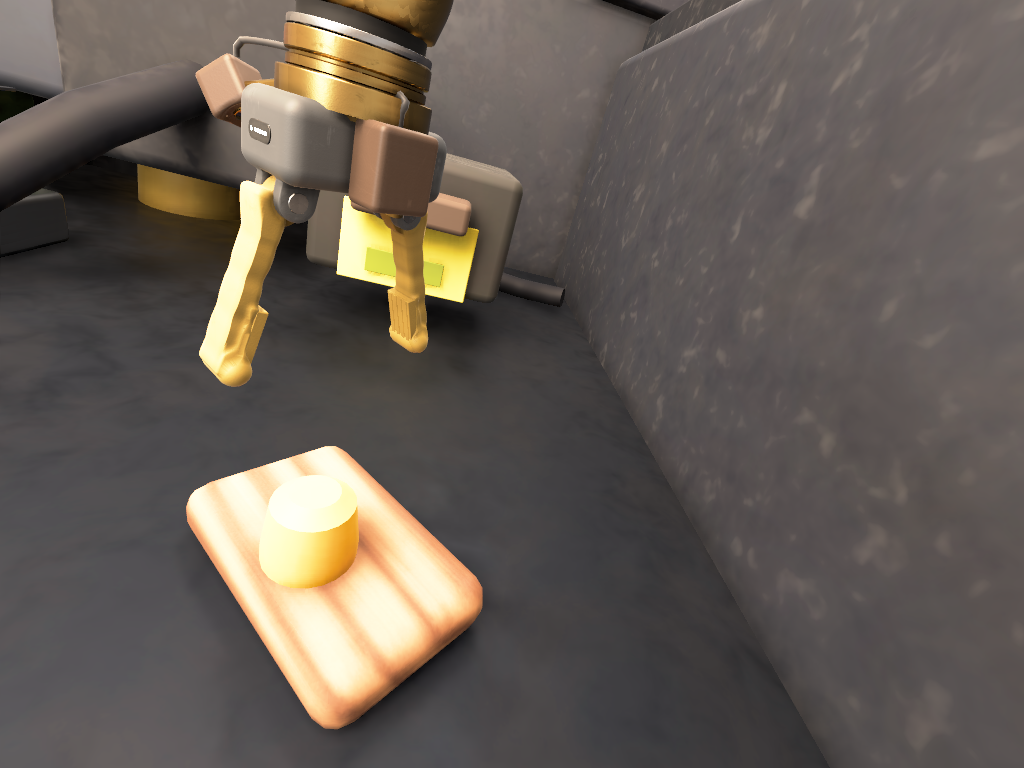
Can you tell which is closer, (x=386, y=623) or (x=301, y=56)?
(x=301, y=56)

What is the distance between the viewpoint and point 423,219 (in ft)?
0.897

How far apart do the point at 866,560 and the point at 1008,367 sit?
6.76 inches

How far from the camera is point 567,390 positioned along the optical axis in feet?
2.859

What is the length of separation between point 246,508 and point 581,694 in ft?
1.013

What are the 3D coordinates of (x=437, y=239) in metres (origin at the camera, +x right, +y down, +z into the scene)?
(-0.125, -0.242, 0.788)

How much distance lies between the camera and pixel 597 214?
4.238ft

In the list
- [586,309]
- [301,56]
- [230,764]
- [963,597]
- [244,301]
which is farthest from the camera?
[586,309]

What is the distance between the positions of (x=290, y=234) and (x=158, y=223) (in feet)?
0.981

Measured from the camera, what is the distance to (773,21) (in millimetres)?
649

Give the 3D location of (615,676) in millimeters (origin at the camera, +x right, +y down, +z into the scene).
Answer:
(87, 245, 394)

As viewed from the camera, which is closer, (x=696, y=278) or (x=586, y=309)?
(x=696, y=278)

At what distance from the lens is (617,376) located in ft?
3.077

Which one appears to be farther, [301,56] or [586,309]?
[586,309]

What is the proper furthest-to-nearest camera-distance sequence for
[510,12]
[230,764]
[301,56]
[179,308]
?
[510,12] → [179,308] → [230,764] → [301,56]

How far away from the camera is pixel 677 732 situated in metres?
0.366

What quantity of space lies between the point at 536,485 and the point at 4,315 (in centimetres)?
73.7

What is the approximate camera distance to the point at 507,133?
1.467 meters

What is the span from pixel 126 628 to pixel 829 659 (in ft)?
1.774

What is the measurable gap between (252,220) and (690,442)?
58.7cm

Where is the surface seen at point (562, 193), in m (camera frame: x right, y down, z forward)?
(0.168, -0.632, 1.560)

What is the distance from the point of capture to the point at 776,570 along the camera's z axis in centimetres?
46.1

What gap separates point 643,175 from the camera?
1013 millimetres
